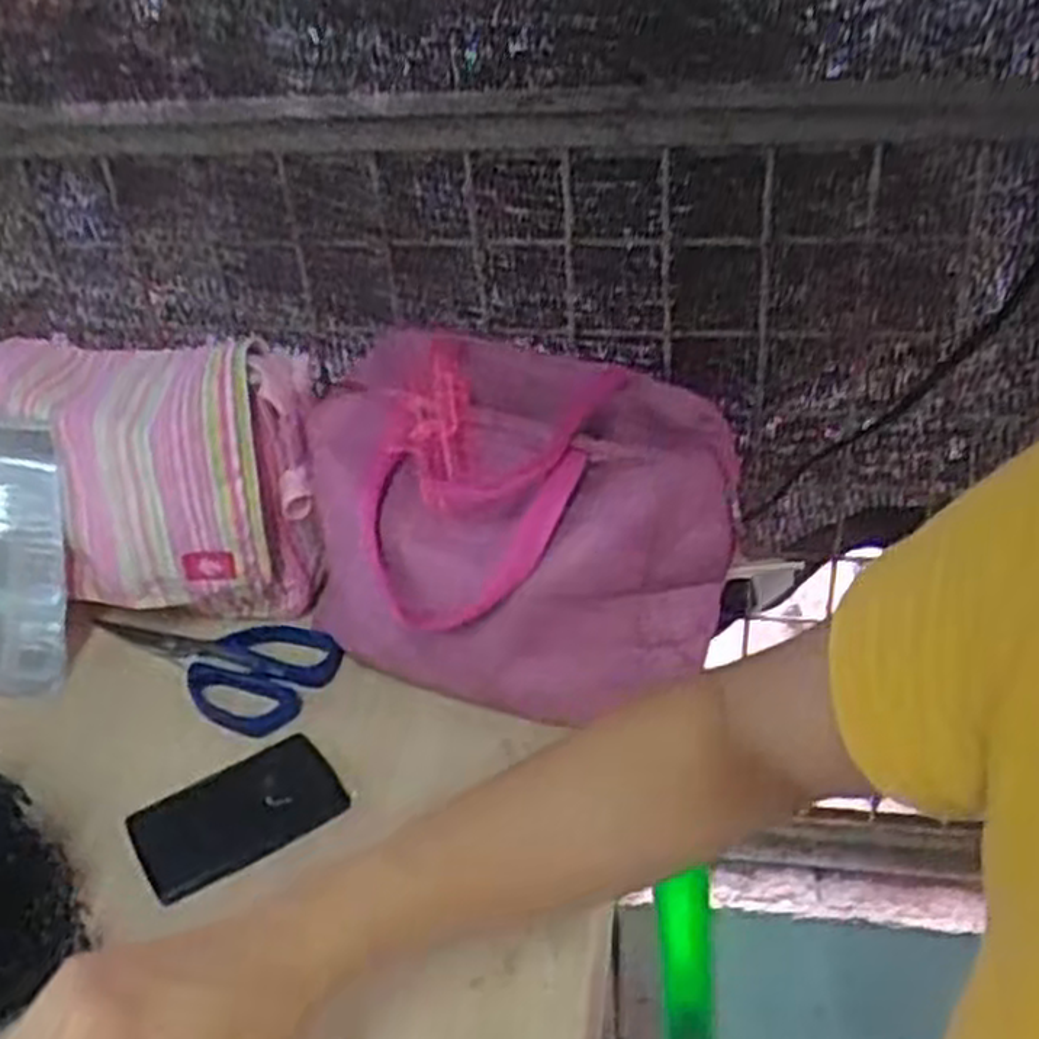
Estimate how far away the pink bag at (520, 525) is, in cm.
61.8
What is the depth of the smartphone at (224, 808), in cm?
56.3
